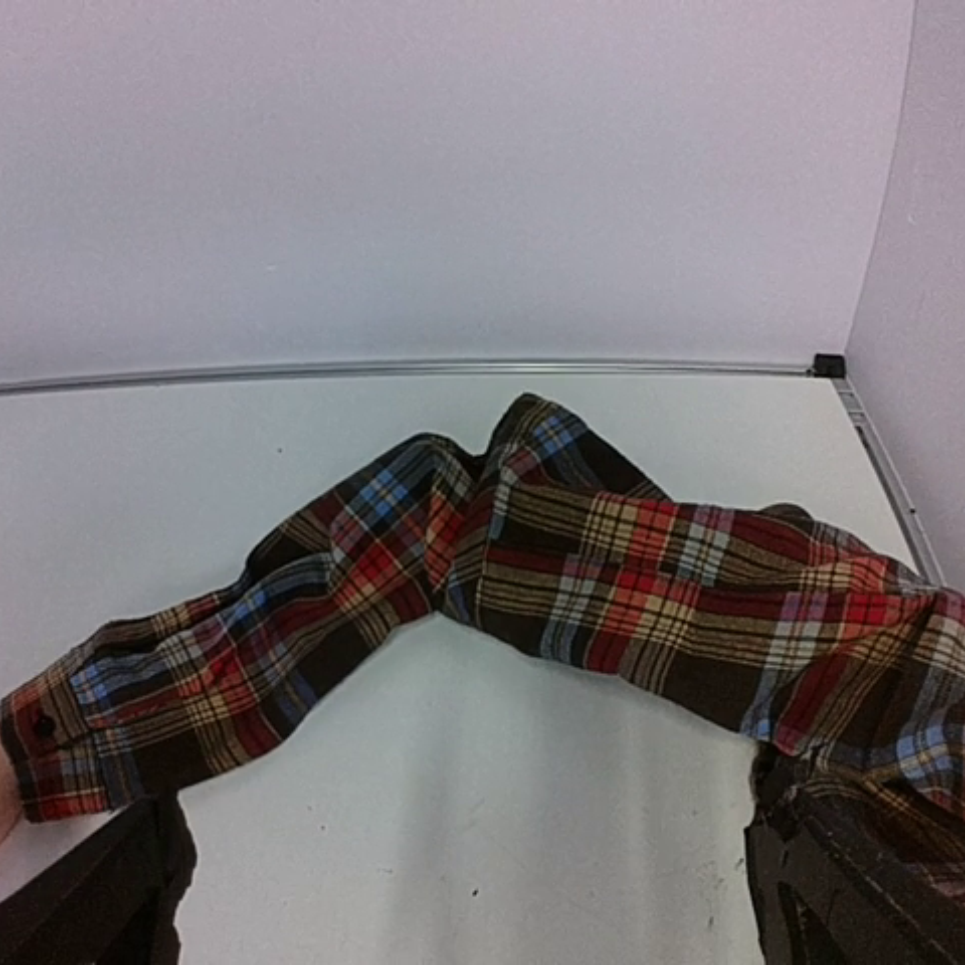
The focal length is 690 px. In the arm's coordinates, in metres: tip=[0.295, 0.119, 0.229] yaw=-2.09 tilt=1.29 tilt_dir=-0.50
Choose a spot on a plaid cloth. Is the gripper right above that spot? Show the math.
Plaid cloth: pixel (762, 622)
Going straight down, the gripper lands: below the picture
Error right in the picture ≈ 0.118 m
Error up in the picture ≈ 0.138 m
Picture right, in the arm's axes = (cos(yaw), sin(yaw)) = (cos(-2.09), sin(-2.09)) = (-0.496, -0.868)
Picture up, in the arm's axes = (-sin(yaw), cos(yaw)) = (0.868, -0.496)
Move = error right · picture right + error up · picture up = 0.118 · (-0.496, -0.868) + 0.138 · (0.868, -0.496) = (0.061, -0.171) m
New position = tip + move = (0.295, 0.119) + (0.061, -0.171) = (0.356, -0.052) m
Distance to move = √(0.061² + (-0.171)²) = 0.182 m
Lined up (within 0.02 m)? 0.182 ≥ 0.02, so no
